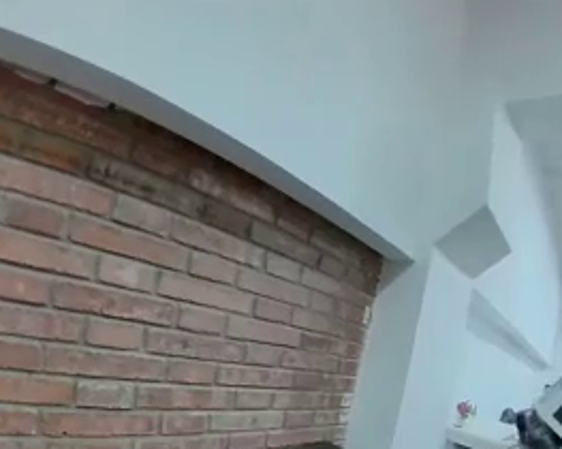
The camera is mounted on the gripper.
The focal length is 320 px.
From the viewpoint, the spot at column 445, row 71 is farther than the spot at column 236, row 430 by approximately 0.55 m.
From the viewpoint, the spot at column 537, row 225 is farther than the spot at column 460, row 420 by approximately 1.01 m.
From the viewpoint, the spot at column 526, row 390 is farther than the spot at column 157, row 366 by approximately 2.43 m.
